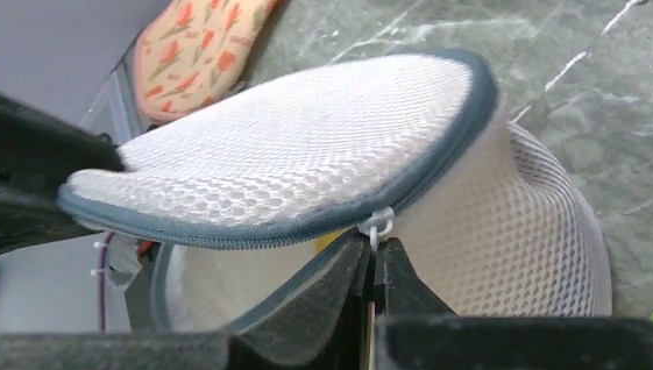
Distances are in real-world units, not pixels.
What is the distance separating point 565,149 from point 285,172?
0.181 meters

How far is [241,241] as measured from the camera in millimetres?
141

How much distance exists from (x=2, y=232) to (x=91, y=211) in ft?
0.116

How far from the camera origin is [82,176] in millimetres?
179

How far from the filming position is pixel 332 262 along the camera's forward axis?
4.66 inches

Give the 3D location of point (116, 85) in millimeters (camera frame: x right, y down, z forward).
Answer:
(-280, -135, 727)

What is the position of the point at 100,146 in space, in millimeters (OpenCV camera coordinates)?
(-79, -14, 190)

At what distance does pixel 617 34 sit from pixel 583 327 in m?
0.284

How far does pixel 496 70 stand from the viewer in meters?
0.307

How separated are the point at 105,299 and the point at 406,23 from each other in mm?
426

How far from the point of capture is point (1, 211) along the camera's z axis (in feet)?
0.548

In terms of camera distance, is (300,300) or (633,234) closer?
(300,300)

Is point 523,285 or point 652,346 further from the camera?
point 523,285

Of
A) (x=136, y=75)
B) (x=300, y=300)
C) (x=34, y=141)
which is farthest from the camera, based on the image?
(x=136, y=75)

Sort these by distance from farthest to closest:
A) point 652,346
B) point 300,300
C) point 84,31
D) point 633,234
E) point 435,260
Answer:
point 84,31
point 633,234
point 435,260
point 300,300
point 652,346

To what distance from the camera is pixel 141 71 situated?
59.3 centimetres

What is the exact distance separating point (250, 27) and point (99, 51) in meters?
0.336

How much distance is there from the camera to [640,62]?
0.805 feet

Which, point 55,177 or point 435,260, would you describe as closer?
point 435,260

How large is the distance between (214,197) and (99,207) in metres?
0.039

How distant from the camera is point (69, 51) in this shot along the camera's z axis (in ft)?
2.339

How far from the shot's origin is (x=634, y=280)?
22.0 cm

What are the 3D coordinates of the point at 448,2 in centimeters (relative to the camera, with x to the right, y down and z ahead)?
(8.8, -13.0, 35.2)
